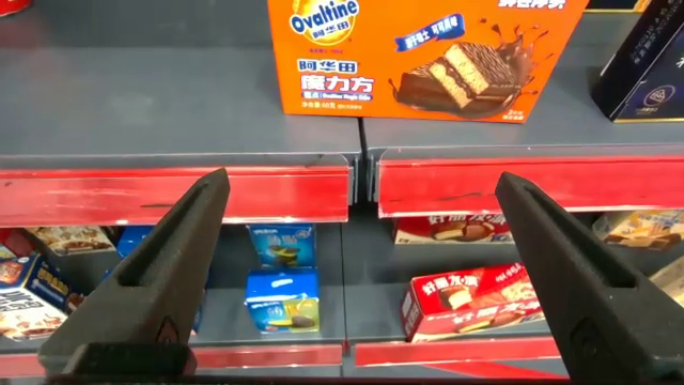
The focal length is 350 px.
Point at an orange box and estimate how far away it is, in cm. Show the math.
Position in the image: (445, 59)
Edges: (277, 61), (556, 61)
Apparent size = 556 - 277 = 279 px
Physical size ≈ 17.0 cm
Depth = focal length * physical size / apparent size = 350 * 17.0 / 279 = 21.3 cm
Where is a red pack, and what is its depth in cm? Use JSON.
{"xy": [460, 303], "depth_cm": 46.8}
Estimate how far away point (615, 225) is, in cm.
56.1
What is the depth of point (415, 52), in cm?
21.1
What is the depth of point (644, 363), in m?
0.06
